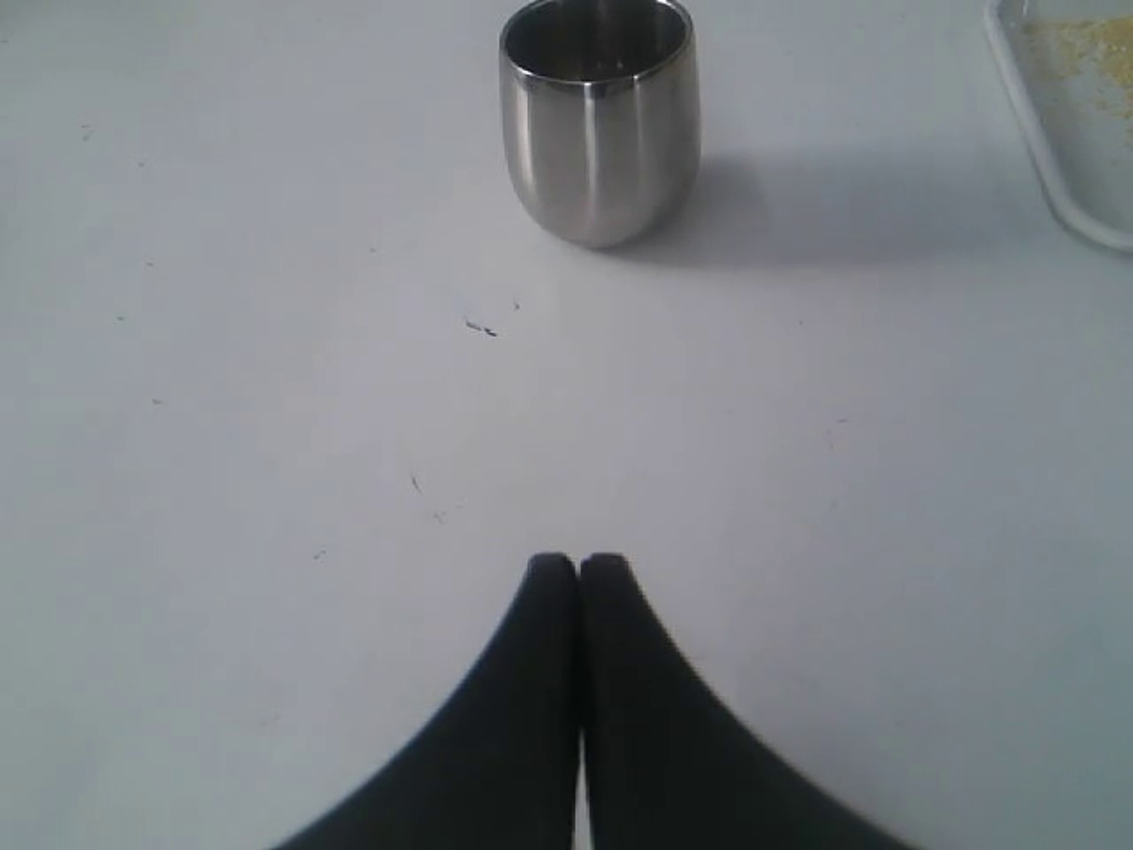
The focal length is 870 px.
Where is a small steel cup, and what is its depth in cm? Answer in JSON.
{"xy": [599, 96], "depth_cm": 28.4}
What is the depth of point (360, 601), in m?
0.248
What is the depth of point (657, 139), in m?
0.301
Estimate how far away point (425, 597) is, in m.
0.246
